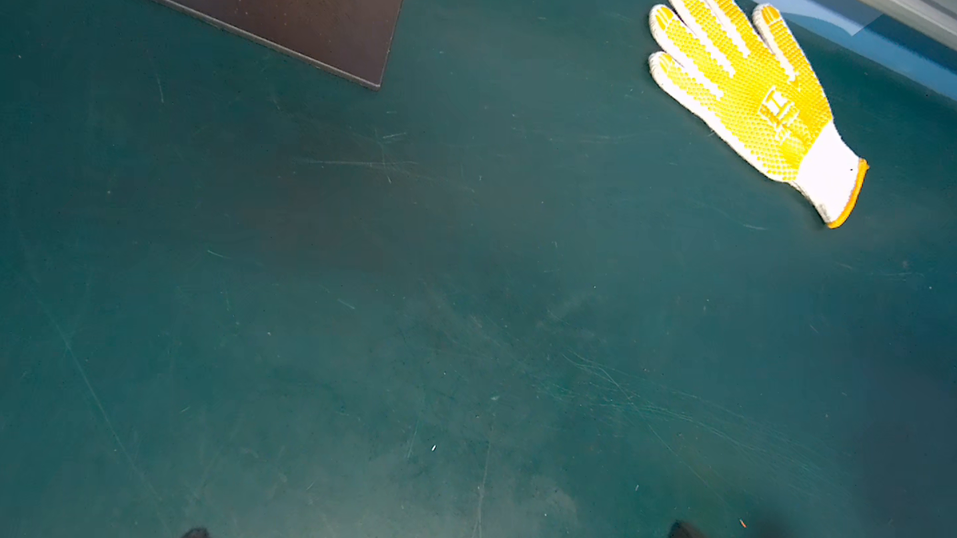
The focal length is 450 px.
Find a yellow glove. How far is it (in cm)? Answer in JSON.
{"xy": [737, 77], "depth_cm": 35.3}
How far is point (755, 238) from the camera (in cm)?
34.3
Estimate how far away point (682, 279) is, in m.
0.315
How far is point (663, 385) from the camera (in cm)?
29.6
